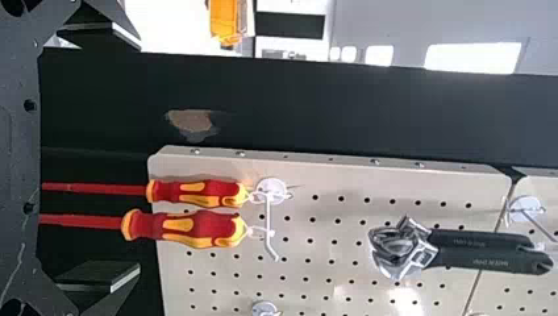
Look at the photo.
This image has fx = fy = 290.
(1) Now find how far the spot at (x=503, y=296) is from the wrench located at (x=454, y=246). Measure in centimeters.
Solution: Roughly 21.7 centimeters
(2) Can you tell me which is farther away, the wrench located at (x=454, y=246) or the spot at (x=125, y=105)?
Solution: The spot at (x=125, y=105)
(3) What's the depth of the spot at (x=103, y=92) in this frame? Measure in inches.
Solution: Roughly 13.1 inches
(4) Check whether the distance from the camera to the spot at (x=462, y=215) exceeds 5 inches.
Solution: Yes
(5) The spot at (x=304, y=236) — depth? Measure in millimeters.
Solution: Roughly 337 millimeters
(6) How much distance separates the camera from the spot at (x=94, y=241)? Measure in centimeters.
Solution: Roughly 40.6 centimeters
